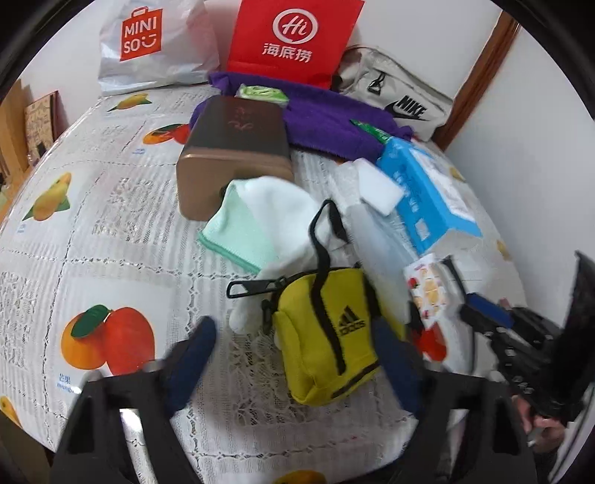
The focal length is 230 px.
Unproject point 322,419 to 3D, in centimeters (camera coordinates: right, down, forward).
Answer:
(1.8, 10.2, 11.8)

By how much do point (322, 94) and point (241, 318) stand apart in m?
0.441

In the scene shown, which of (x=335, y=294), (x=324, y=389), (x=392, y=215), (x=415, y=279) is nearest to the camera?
(x=324, y=389)

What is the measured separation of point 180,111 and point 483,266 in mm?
526

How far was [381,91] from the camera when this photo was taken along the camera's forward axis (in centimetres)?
38.9

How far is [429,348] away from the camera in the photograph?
0.170m

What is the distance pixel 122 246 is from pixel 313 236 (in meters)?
0.141

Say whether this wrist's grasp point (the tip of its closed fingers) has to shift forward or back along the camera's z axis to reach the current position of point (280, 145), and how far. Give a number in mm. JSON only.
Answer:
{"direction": "forward", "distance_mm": 20}

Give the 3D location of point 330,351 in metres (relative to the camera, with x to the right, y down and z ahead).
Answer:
(0.018, 0.045, 0.104)

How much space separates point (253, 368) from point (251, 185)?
0.363 ft

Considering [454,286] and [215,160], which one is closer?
[215,160]

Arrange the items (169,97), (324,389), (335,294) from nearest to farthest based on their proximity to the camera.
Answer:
(324,389) → (335,294) → (169,97)

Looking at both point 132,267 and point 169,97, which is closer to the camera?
point 132,267

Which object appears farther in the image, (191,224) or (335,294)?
(191,224)

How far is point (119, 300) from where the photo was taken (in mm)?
118

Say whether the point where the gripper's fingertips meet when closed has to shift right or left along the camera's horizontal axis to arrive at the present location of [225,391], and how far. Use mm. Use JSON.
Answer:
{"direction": "left", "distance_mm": 39}

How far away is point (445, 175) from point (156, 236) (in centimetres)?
33.9

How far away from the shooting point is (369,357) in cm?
12.1

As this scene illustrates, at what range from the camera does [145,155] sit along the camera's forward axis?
0.192 m

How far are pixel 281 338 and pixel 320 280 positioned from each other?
3.7cm

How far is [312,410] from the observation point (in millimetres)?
120

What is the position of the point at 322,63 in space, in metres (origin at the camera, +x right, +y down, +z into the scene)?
(0.060, -0.403, 0.342)

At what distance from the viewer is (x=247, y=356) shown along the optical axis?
0.129m

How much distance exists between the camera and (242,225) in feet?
0.487

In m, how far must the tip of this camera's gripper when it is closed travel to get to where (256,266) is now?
0.048

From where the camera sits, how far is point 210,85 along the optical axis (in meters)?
0.328

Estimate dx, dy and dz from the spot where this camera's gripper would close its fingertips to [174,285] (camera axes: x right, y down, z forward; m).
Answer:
(-0.079, -0.017, 0.007)
